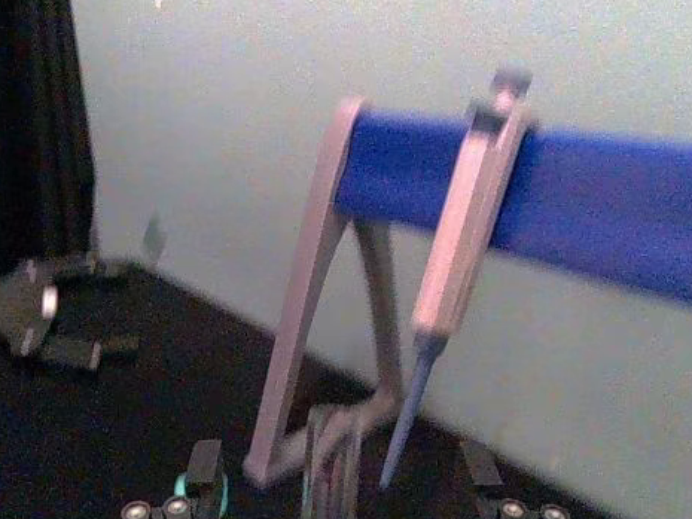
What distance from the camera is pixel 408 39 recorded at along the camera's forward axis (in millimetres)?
484

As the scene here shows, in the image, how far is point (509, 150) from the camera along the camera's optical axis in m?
0.30

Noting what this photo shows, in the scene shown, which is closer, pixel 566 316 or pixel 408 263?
pixel 566 316

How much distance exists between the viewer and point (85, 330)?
655 mm

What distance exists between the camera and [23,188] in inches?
38.20

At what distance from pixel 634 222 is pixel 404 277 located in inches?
10.97

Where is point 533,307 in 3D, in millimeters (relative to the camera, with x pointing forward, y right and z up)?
(450, 141, -36)

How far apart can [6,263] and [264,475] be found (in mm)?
788

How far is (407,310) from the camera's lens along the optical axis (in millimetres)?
539

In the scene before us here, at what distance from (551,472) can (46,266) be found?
413 mm

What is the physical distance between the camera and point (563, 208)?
0.29m

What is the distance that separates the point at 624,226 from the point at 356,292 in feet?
1.10

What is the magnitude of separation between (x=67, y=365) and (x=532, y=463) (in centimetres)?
35.7

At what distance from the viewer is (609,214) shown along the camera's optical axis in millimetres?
279

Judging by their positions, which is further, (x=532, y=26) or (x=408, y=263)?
(x=408, y=263)

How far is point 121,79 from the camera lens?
83.6 cm

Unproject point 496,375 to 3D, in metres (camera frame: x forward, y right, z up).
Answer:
(0.481, 0.122, -0.095)

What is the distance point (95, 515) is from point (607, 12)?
1.540 ft

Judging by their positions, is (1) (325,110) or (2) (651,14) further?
(1) (325,110)

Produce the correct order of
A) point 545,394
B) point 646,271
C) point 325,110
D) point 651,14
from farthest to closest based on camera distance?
point 325,110 → point 545,394 → point 651,14 → point 646,271

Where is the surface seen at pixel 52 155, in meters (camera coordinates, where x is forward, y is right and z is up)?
(0.939, -0.483, 0.172)

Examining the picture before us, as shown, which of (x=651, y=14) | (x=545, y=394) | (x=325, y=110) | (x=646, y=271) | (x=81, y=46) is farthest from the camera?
(x=81, y=46)

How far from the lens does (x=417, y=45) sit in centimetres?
47.9
